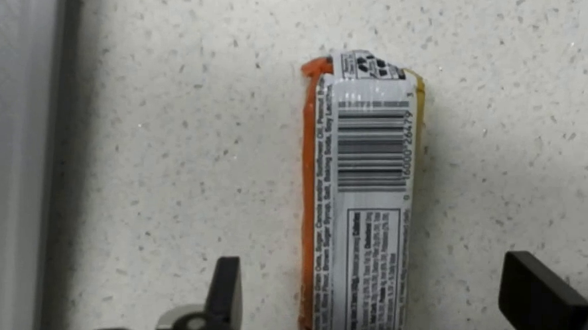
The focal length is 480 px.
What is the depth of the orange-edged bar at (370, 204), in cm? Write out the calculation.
Actual span ≈ 3.9 cm
Endpoints: (302, 203), (410, 206)
Span in pixels = sqrt((410 - 302)^2 + (206 - 203)^2) = 108 px
Depth = focal length * actual span / span in pixels = 480 * 3.9 / 108 = 17.3 cm
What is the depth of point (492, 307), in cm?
21.2
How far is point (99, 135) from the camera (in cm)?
19.3
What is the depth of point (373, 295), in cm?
18.1
